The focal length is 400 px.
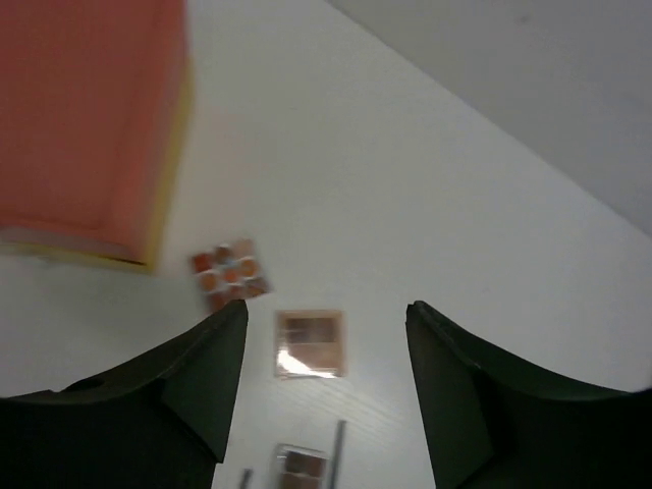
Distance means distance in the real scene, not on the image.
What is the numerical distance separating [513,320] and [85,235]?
18.06 inches

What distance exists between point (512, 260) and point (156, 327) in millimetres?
421

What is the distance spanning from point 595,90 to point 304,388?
0.447 meters

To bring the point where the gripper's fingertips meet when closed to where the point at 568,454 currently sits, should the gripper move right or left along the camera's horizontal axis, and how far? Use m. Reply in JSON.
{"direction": "right", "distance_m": 0.035}

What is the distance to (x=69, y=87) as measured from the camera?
0.259 meters

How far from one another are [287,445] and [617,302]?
0.477 metres

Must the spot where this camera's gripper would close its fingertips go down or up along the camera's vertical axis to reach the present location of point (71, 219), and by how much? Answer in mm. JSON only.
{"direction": "up", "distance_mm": 40}

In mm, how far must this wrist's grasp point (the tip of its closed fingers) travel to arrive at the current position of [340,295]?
288

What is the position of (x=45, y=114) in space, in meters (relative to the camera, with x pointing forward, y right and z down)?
(0.252, -0.183, -0.086)

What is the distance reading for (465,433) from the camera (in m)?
0.086

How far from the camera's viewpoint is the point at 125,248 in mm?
277

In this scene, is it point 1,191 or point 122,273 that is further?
point 122,273

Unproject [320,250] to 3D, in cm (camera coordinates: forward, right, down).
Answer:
(43.8, -1.4, 0.1)

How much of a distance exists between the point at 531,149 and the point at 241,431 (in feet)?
1.662

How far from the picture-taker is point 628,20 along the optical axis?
36.4cm

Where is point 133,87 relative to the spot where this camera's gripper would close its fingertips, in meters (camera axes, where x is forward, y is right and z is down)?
(0.121, -0.133, -0.132)

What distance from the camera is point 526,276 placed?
50.9cm

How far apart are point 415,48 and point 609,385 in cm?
49.9

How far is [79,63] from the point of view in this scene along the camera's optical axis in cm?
26.4

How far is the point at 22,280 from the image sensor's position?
0.355 meters

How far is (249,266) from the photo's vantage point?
0.412 m

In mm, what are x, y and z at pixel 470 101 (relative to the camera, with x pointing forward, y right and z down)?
(530, 182, -197)

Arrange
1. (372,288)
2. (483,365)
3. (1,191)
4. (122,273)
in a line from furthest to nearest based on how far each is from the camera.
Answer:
(372,288)
(122,273)
(1,191)
(483,365)

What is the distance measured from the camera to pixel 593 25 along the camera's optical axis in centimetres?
38.1

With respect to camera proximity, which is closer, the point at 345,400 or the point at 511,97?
the point at 345,400

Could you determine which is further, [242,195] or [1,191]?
[242,195]

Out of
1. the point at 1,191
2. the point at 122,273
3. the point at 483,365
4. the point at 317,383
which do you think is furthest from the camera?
the point at 317,383
